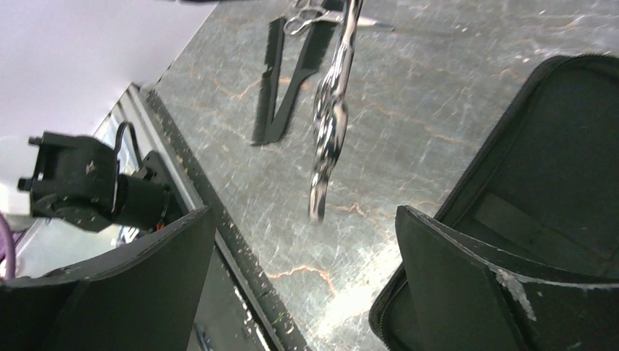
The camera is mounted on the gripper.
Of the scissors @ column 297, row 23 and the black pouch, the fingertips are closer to the black pouch.
